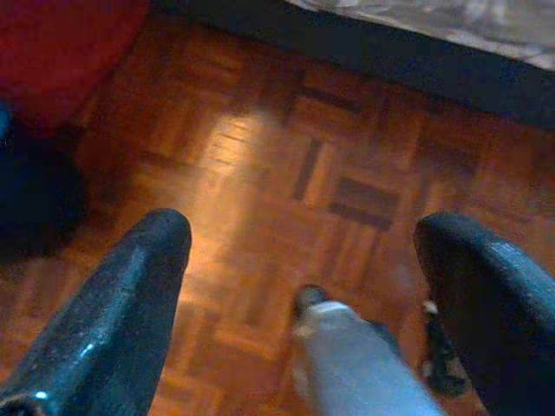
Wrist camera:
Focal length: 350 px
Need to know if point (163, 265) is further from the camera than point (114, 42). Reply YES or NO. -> NO.
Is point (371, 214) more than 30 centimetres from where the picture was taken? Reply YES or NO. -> YES.
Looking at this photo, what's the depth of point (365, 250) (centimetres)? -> 66.3 centimetres.
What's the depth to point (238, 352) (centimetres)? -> 65.0 centimetres.
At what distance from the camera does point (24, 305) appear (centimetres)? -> 67.6 centimetres.
